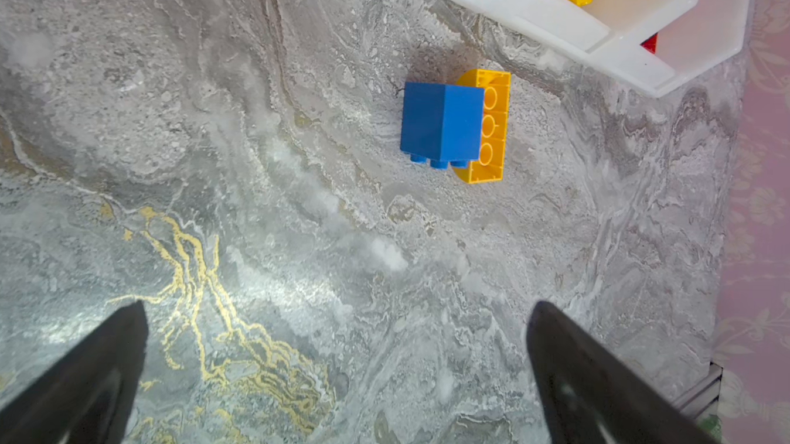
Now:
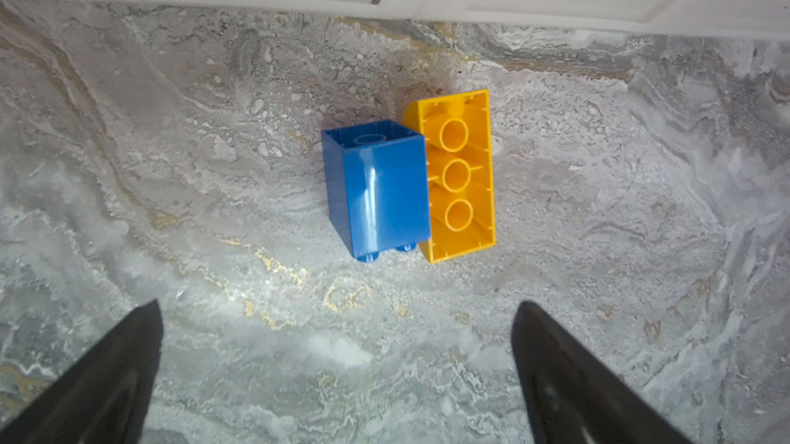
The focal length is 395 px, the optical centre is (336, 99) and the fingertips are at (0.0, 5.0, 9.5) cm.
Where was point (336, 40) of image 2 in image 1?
[422, 21]
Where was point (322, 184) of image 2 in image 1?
[399, 120]
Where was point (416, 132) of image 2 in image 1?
[478, 86]
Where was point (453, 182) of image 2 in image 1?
[485, 130]
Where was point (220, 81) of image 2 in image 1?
[356, 27]
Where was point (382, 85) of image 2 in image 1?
[442, 61]
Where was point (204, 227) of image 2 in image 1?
[326, 133]
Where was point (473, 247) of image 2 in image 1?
[490, 178]
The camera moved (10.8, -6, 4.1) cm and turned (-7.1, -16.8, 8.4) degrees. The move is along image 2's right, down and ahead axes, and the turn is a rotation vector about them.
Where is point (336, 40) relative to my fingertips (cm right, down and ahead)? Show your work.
Same point in image 1: (422, 21)
Lens distortion: small
Without the rotation = (422, 21) rotated by (7.1, 16.8, -8.4) degrees = (542, -67)
Shift in x = 542 - 336 = 206 px
Pixels from centre = 542 - 336 = 206 px
Depth = (focal length · move right - pixels from centre · move ahead) / shift = (395 · 10.8 - 206 · 4.1) / 206 = (4266 - 844.6) / 206 = 3421.4 / 206 = 16.6 cm
Right of the camera ≈ 0.0 cm
Down from the camera ≈ -2.3 cm
From the fingertips = (right, down, depth) - fingertips = (0.0, -2.3, 16.6) - (0.0, 5.0, 9.5) = (0.0, -7.3, 7.1) cm
If I closed now, would that point be between the fingertips? no
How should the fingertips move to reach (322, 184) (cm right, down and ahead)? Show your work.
Same point in image 1: (399, 120)
Lens distortion: small
Without the rotation = (399, 120) rotated by (7.1, 16.8, -8.4) degrees = (526, 51)
Shift in x = 526 - 322 = 204 px
Pixels from centre = 526 - 336 = 190 px
Depth = (focal length · move right - pixels from centre · move ahead) / shift = (395 · 10.8 - 190 · 4.1) / 204 = (4266 - 779) / 204 = 3487 / 204 = 17.1 cm
Right of the camera ≈ -0.6 cm
Down from the camera ≈ 3.4 cm
From the fingertips = (right, down, depth) - fingertips = (-0.6, 3.4, 17.1) - (0.0, 5.0, 9.5) = (-0.6, -1.6, 7.6) cm
If I closed now, would that point be between the fingertips? no
